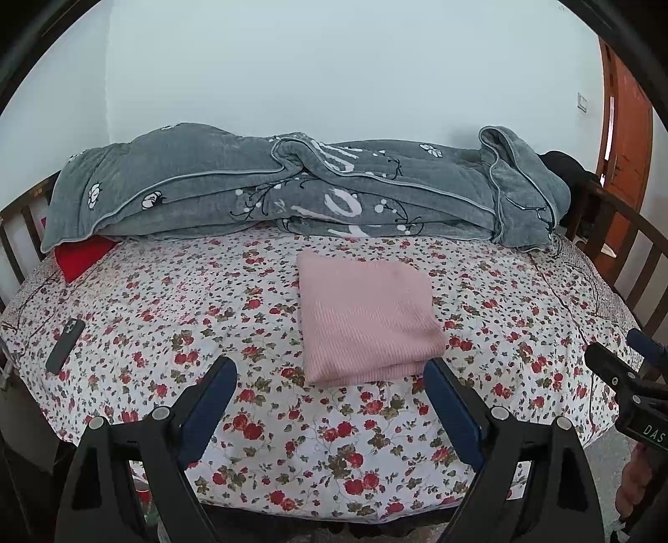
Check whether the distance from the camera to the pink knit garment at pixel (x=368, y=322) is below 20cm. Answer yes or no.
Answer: no
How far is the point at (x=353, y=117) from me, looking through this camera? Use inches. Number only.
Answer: 29.4
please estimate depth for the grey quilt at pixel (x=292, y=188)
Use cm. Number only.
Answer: 59.2
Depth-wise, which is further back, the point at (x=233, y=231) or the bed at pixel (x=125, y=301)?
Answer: point at (x=233, y=231)
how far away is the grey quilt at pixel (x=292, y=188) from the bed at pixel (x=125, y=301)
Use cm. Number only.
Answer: 47.9
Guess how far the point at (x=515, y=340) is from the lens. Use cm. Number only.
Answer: 35.5
